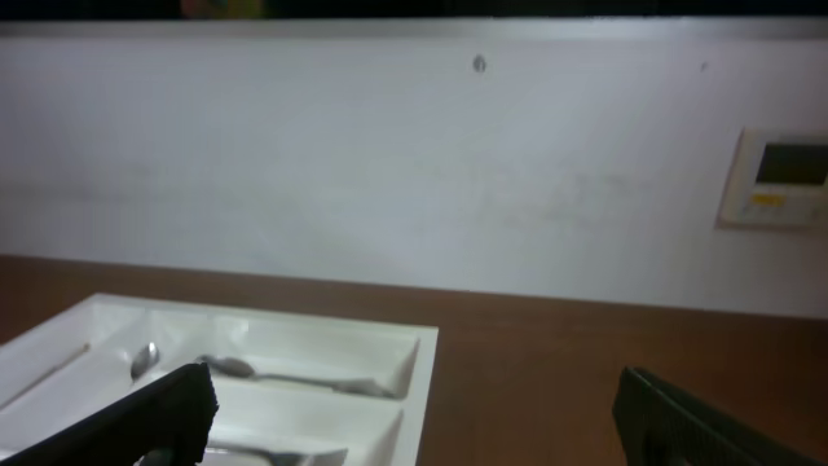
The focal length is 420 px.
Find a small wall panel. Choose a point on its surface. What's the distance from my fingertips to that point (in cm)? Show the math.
Where the fingertips would meet: pixel (409, 385), depth ≈ 9.5 cm
Small wall panel: pixel (780, 177), depth ≈ 54.1 cm
Forward = object depth − fingertip depth = 54.1 − 9.5 = 44.6 cm
Right of the fingertips ≈ 48.2 cm
Down from the fingertips ≈ -10.4 cm
Straight-line distance = √(forward² + right² + down²) = √(44.6² + 48.2² + (-10.4)²) = 66.5 cm
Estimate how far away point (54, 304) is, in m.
0.59
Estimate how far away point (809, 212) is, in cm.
55.1
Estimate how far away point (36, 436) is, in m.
0.36
